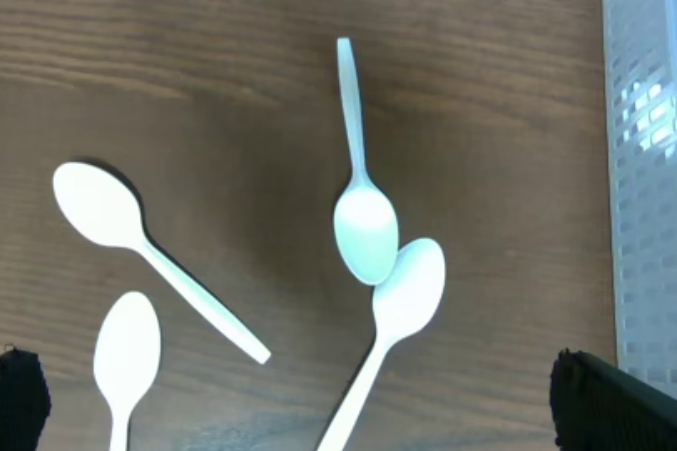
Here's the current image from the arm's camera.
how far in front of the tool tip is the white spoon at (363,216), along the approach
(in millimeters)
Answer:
Roughly 209 mm.
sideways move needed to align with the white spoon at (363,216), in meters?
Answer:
Right: 0.042 m.
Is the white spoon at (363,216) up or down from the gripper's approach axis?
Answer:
Down.
